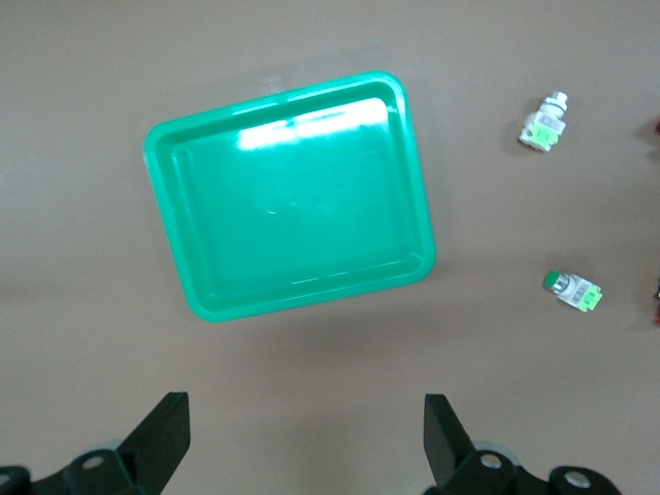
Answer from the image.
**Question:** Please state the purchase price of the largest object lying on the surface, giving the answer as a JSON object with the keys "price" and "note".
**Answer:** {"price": null, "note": "The price cannot be determined from the photo."}

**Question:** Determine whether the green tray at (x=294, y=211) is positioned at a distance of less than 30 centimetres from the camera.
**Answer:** no

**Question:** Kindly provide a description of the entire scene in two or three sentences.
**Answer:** An empty, glossy green rectangular tray lies at a slight angle on a plain greyish-beige surface. To its right are two small white and green objects, with parts of other items just visible at the right edge. Two black gripper fingers extend into view from the bottom of the image.

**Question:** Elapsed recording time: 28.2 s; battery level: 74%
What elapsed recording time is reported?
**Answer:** The reported elapsed recording time is 28.2 s.

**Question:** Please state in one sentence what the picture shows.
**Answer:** The picture shows a shiny green tray and two small white and green objects on a plain surface, viewed from above with black gripper fingers at the lower edge.

